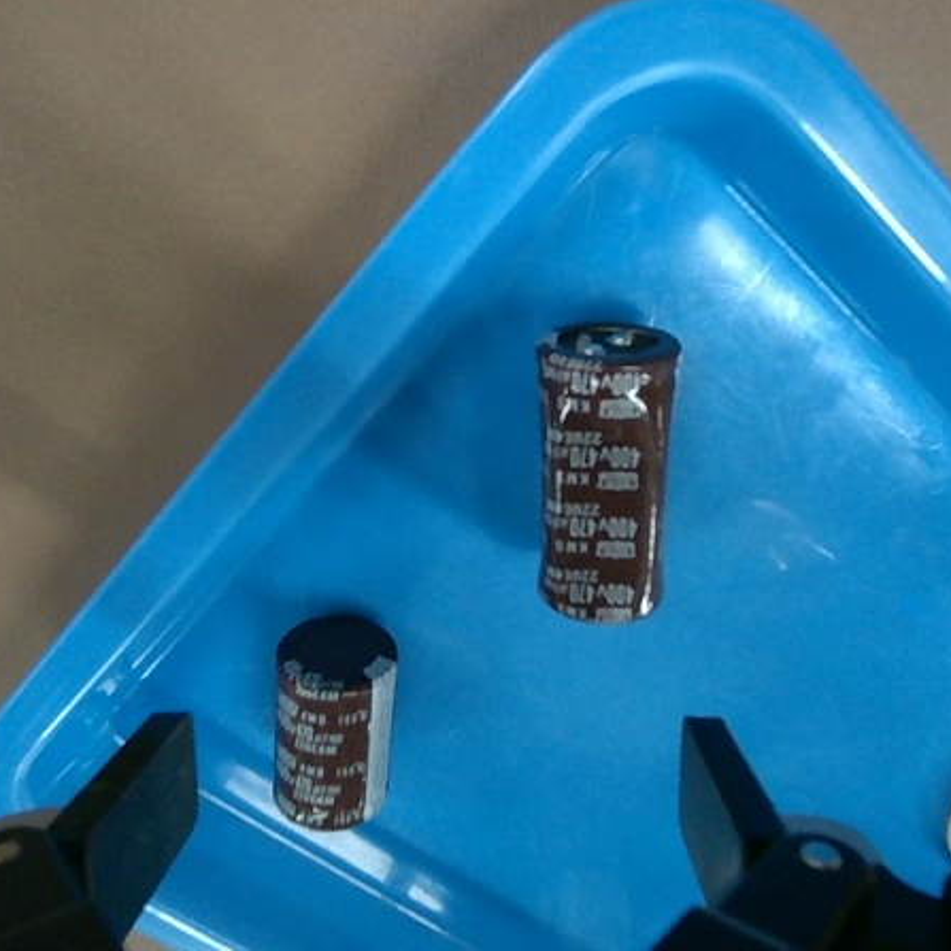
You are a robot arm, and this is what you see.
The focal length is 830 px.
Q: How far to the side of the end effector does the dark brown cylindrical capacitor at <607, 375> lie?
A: Right 33 mm.
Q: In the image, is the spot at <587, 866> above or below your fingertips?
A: Below.
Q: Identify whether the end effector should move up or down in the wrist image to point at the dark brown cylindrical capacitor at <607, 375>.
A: Up.
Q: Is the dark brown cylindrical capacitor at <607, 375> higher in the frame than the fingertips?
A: Yes.
